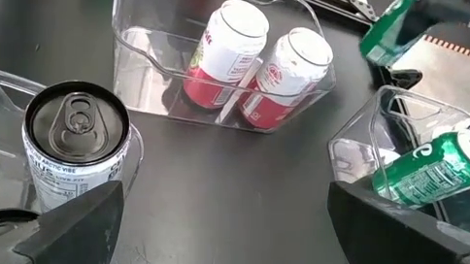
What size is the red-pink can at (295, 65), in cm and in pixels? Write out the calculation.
Real size ≈ 13.2 cm
Edge pixels: (255, 126), (318, 33)
Apparent size = sqrt((318 - 255)^2 + (126 - 33)^2) = 112 px
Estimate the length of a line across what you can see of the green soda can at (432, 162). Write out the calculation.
Real size ≈ 6.4 cm
Edge pixels: (425, 144), (445, 197)
Apparent size = sqrt((445 - 425)^2 + (197 - 144)^2) = 57 px
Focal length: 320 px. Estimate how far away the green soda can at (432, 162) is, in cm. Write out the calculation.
Depth = focal length * real size / apparent size = 320 * 6.4 / 57 = 35.9 cm
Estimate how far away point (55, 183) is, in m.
0.170
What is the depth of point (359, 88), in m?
0.554
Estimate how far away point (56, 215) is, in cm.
7.6
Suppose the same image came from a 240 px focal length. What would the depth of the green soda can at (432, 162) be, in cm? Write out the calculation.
Depth = focal length * real size / apparent size = 240 * 6.4 / 57 = 26.9 cm
